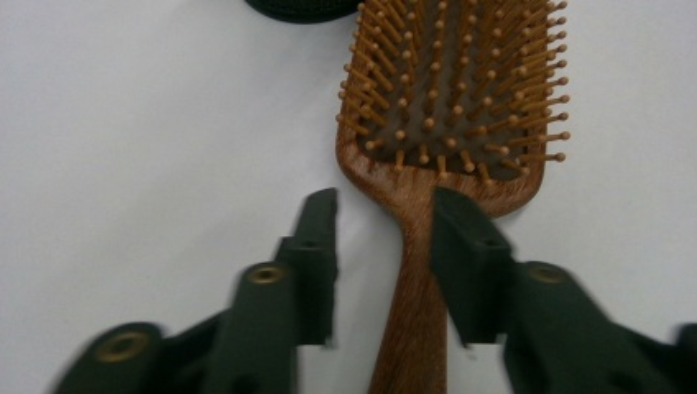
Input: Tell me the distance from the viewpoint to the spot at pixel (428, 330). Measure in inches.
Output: It's 4.7in away.
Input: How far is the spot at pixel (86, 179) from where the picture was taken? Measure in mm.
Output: It's about 155mm away.
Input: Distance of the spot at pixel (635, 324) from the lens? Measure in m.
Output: The depth is 0.132m.
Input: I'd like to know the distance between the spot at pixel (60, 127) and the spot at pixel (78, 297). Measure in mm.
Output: I get 81mm.
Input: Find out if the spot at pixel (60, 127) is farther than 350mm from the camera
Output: no
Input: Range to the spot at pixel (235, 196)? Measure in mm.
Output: Roughly 151mm.
